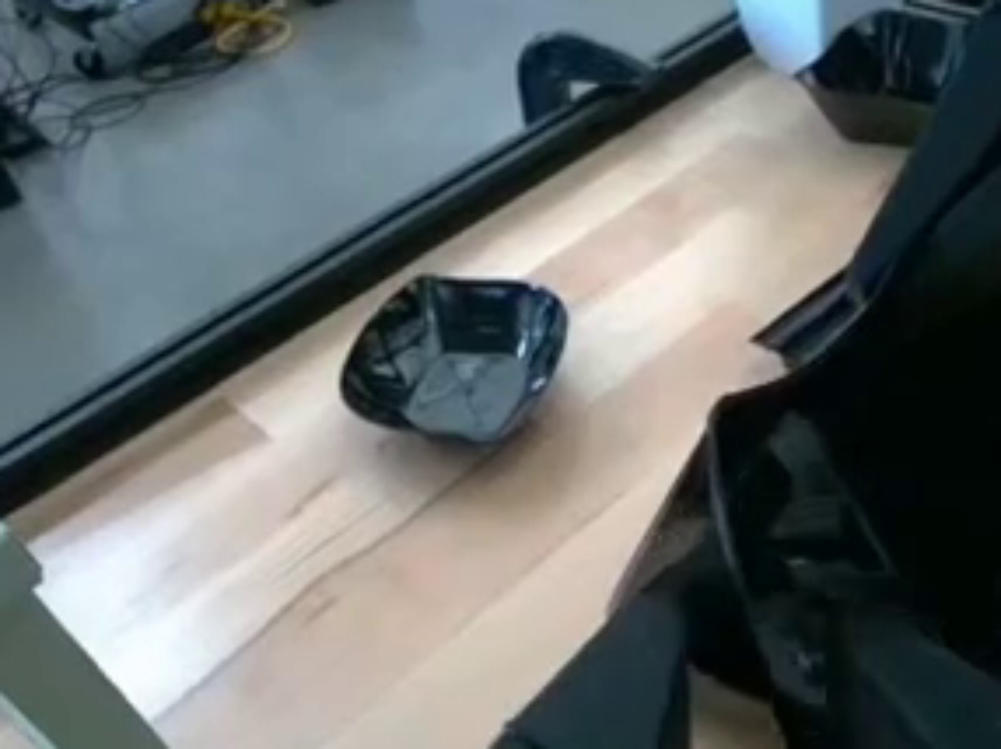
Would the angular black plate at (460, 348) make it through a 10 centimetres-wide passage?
Yes.
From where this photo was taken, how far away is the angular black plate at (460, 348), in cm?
44.6 centimetres.
